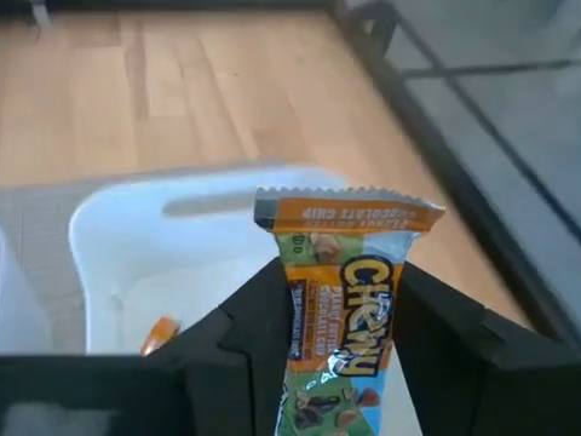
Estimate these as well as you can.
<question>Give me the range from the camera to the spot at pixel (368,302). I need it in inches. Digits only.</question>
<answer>3.7</answer>
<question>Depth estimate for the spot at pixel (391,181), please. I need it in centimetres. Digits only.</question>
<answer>33.7</answer>
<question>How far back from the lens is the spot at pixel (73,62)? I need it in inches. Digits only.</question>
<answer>14.3</answer>
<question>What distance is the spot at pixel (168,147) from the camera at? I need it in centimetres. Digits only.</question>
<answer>32.3</answer>
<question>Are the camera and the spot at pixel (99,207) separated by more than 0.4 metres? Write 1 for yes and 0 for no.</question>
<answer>0</answer>
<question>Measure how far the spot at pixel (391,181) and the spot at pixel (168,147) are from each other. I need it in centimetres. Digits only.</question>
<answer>18.7</answer>
